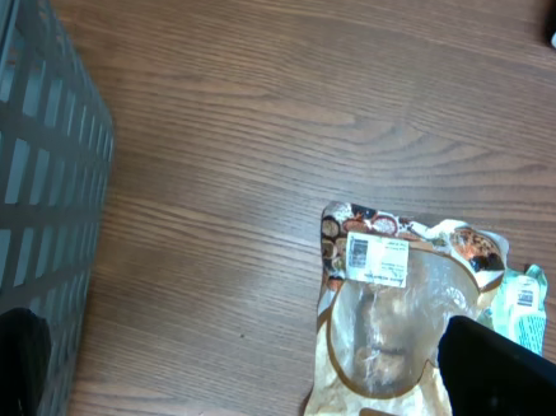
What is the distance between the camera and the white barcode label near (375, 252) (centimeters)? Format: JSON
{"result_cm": 34.0}
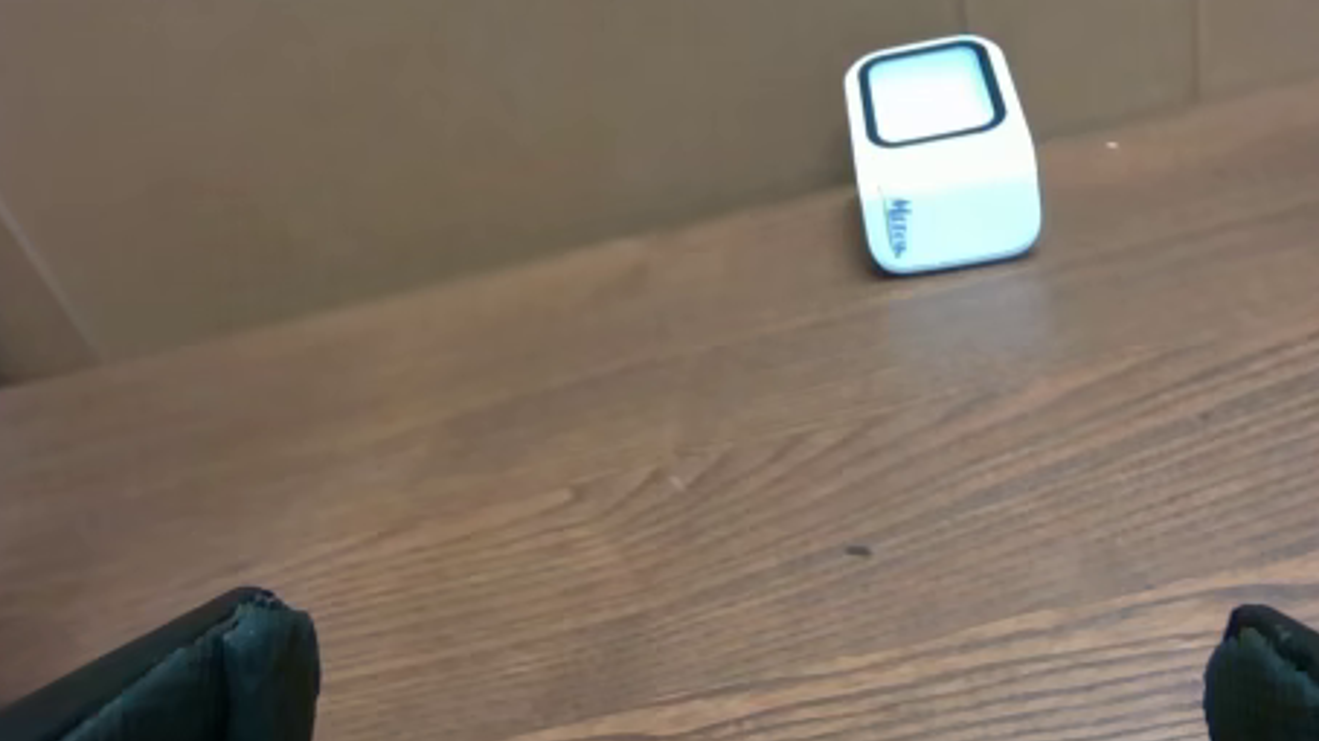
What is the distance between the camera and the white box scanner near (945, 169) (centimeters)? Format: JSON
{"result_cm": 47.4}
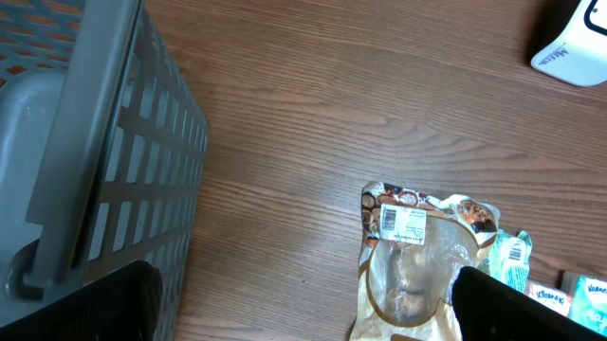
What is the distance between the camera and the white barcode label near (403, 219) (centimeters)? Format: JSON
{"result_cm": 34.2}
